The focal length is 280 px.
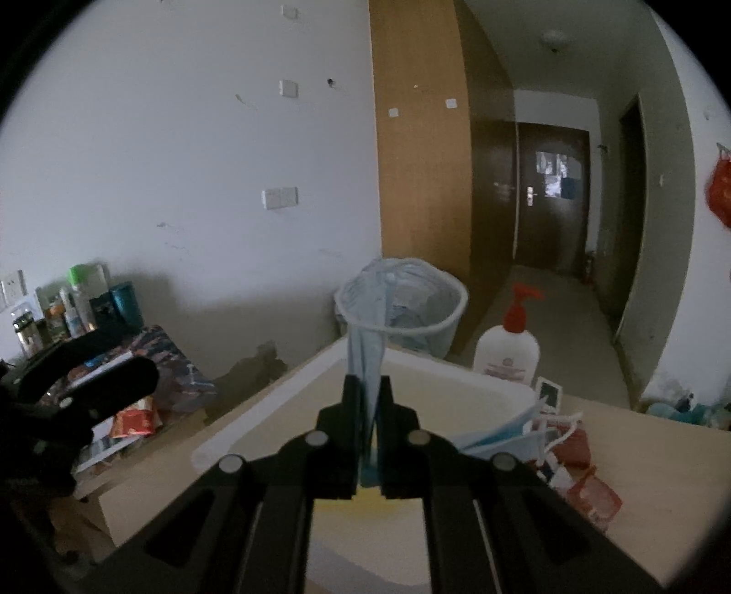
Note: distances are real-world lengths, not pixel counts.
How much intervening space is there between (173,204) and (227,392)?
78.9 cm

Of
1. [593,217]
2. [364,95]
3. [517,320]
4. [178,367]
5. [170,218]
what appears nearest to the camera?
[517,320]

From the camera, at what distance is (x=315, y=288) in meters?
1.387

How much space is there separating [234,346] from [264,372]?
0.226m

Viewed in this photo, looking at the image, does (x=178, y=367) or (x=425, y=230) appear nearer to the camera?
(x=178, y=367)

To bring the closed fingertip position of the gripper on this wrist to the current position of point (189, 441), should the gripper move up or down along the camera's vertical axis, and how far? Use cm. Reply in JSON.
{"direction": "down", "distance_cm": 15.3}

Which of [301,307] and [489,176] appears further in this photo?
[489,176]

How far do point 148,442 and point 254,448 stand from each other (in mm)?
326

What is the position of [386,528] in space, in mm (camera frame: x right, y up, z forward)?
(21, -204, 206)

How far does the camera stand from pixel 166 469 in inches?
10.49

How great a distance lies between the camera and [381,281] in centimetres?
12.1

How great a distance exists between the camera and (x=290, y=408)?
0.629 feet

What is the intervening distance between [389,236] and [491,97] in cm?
138.5

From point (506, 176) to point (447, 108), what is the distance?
135.6 centimetres

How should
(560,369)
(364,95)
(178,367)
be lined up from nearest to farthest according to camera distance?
1. (178,367)
2. (364,95)
3. (560,369)

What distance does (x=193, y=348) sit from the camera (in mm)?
915

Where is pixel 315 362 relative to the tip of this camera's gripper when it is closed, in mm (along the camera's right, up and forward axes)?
(-42, -6, 104)

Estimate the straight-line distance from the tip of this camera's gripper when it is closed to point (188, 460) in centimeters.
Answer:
33.6

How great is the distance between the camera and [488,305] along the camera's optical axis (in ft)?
7.302

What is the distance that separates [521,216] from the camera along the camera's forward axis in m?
3.142

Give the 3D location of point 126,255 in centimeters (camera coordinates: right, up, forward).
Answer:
(-75.5, 17.7, 63.8)

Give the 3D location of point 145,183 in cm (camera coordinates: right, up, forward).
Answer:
(-70.3, 41.2, 62.7)

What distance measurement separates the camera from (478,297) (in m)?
1.834

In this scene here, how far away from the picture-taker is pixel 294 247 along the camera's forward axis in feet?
4.009

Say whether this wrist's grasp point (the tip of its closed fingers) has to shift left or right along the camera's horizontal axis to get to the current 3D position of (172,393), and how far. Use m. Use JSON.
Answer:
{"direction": "left", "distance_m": 0.351}

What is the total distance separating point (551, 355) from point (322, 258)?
5.329ft

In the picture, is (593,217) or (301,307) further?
(593,217)
